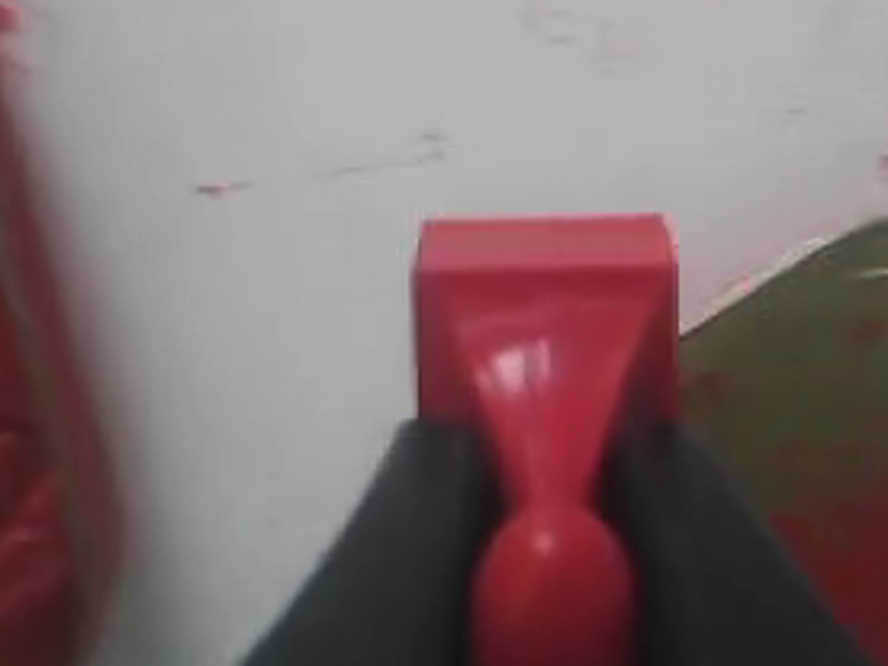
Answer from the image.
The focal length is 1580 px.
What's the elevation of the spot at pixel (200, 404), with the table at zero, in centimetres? 0.0 cm
